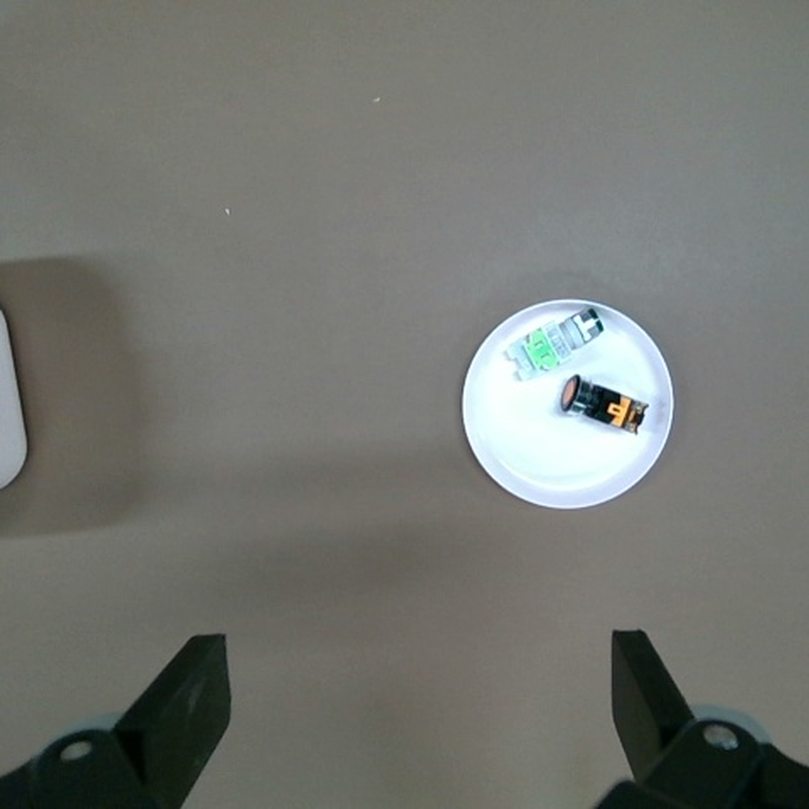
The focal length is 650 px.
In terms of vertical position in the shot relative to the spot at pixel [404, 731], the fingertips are further up.
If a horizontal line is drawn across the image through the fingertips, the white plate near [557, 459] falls above it.
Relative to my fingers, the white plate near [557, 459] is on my right.
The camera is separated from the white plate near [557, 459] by 59 cm.
